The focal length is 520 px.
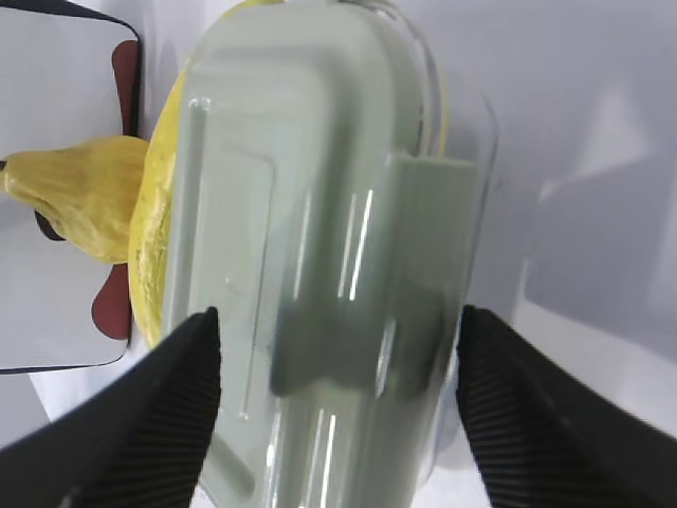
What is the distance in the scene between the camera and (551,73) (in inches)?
5.17

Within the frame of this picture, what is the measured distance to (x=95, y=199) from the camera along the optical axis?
279 millimetres

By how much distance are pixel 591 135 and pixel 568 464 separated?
0.272 feet

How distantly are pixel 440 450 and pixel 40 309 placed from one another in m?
0.287

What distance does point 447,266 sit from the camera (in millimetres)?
116

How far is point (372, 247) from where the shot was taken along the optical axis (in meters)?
0.106

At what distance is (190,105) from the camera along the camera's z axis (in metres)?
0.159

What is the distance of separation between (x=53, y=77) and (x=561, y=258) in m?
0.323

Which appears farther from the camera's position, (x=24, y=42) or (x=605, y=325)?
(x=24, y=42)

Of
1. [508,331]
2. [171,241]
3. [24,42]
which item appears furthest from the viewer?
[24,42]

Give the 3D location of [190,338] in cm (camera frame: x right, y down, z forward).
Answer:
(-2.9, 2.0, 10.1)

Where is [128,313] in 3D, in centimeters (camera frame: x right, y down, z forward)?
(-15.1, 5.6, 37.2)

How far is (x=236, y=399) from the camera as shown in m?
0.141

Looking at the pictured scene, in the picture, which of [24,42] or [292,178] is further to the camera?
[24,42]

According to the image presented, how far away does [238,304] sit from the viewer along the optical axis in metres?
0.140

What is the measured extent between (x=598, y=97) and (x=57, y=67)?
12.69 inches

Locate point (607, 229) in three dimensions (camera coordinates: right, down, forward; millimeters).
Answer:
(62, -1, 122)

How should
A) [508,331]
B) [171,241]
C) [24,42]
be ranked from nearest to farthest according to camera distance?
[508,331] → [171,241] → [24,42]

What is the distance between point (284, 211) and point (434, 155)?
0.037m

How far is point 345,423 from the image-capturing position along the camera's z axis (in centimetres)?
11.3

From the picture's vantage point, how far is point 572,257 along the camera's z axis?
12.8 cm

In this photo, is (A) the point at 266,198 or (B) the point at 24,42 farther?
(B) the point at 24,42

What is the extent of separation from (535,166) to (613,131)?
0.020 m
